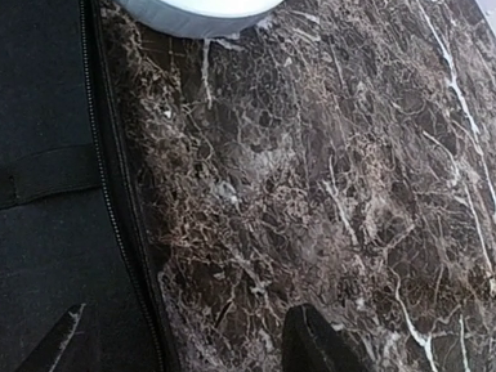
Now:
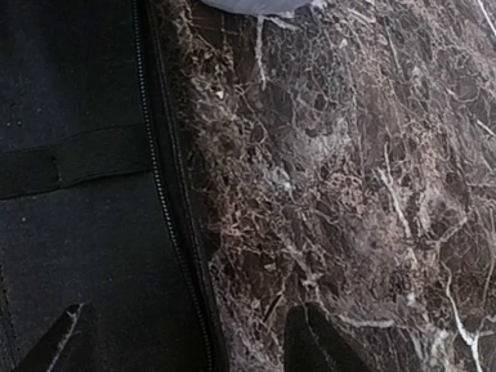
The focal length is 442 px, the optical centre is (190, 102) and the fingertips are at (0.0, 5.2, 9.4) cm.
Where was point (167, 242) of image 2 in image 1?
[118, 253]
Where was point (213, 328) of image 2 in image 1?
[163, 334]
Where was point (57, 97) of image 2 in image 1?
[13, 119]
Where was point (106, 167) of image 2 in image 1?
[60, 185]
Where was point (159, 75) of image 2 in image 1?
[107, 98]
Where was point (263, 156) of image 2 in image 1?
[210, 171]
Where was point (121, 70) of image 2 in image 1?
[73, 93]
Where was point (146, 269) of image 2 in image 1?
[99, 279]
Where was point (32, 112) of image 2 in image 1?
out of view
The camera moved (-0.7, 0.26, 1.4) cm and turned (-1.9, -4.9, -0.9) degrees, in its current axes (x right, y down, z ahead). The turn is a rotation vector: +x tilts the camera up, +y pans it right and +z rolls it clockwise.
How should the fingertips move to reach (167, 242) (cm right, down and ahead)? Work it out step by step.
In image 1: (118, 253)
Lens distortion: too large to triangulate
Estimated depth ~ 16.6 cm
Right of the camera = (x - centre x) * depth / focal length = (167 - 190) * 16.6 / 442 = -0.9 cm
Down from the camera = (y - centre y) * depth / focal length = (242 - 102) * 16.6 / 442 = 5.3 cm
From the fingertips = (right, down, depth) - fingertips = (-0.9, 5.3, 16.6) - (0.0, 5.2, 9.4) = (-0.9, 0.1, 7.2) cm
Would the fingertips close on that exact spot? no
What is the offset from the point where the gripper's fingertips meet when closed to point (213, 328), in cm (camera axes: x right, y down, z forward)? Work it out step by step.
In image 1: (163, 334)
Lens distortion: too large to triangulate
Estimated depth ~ 15.7 cm
Right of the camera ~ 0.9 cm
Down from the camera ~ 8.8 cm
From the fingertips = (right, down, depth) - fingertips = (0.9, 8.8, 15.7) - (0.0, 5.2, 9.4) = (0.9, 3.6, 6.3) cm
Would the fingertips close on that exact spot? no
